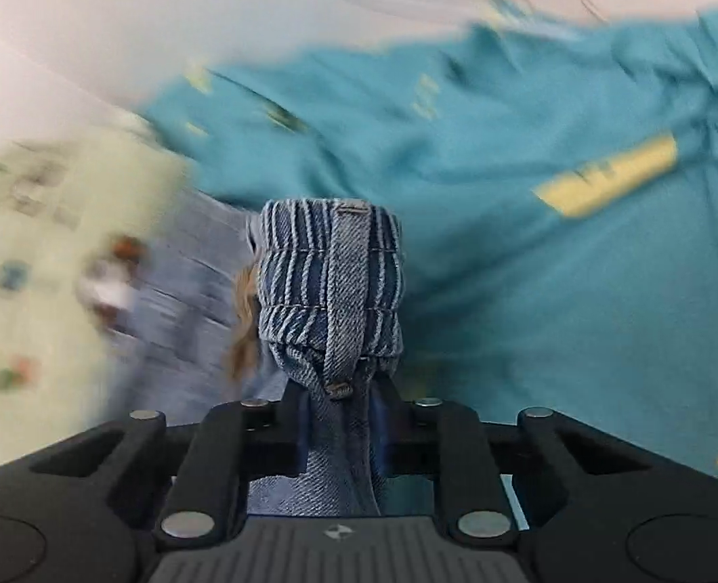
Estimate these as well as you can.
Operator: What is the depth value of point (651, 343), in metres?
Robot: 0.169 m.
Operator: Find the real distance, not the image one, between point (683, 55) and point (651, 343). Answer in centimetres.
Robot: Approximately 12.7 cm.
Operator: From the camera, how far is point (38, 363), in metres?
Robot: That's 0.491 m.
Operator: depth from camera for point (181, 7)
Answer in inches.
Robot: 19.6 in.
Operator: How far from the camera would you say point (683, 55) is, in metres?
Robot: Around 0.170 m.
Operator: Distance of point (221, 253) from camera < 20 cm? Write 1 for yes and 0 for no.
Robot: 0
